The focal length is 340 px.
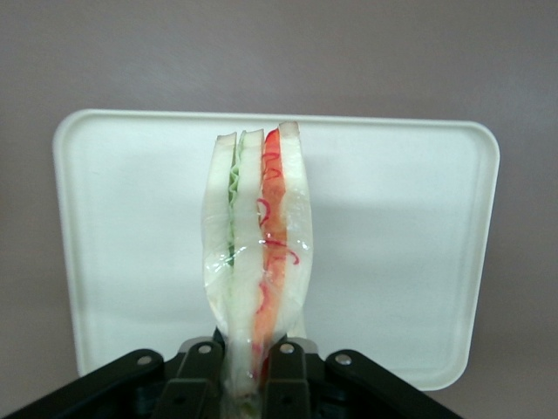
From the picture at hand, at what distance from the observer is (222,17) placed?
0.899 feet

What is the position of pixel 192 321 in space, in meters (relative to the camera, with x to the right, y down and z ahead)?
(-0.086, 0.103, 0.324)

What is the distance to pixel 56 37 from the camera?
26.9 centimetres

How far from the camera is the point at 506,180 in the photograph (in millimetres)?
318

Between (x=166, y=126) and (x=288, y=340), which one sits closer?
(x=288, y=340)

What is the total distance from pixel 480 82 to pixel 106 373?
344mm

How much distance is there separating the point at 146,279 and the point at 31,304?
110 mm

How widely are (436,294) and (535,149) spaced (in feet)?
0.540

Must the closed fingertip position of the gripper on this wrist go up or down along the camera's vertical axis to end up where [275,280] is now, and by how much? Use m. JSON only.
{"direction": "up", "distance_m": 0.026}

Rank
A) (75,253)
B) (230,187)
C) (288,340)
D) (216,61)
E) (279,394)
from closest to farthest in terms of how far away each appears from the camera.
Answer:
(279,394) → (288,340) → (230,187) → (216,61) → (75,253)

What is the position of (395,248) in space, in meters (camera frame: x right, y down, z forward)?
(0.109, 0.033, 0.323)

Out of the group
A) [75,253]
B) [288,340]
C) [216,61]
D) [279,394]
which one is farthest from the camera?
[75,253]

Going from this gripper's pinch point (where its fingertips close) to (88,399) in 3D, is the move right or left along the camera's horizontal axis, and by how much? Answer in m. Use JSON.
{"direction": "left", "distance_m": 0.041}

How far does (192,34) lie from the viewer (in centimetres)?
27.5

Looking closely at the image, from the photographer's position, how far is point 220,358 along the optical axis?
0.117 m

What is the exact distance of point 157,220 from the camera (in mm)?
302

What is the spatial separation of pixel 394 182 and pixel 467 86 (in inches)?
4.13

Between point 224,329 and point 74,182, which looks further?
point 74,182

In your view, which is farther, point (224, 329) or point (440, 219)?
point (440, 219)

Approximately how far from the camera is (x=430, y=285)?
0.334m

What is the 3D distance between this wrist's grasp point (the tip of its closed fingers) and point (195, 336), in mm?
191

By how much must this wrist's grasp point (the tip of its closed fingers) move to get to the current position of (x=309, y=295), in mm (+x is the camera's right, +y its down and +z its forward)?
(39, 26, 163)

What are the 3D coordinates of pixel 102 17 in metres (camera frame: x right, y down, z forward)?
(-0.143, -0.157, 0.268)

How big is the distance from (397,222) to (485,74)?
15.0 centimetres

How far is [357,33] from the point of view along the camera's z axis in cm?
28.3

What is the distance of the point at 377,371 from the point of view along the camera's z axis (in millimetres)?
104

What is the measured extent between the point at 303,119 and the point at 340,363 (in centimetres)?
22.6
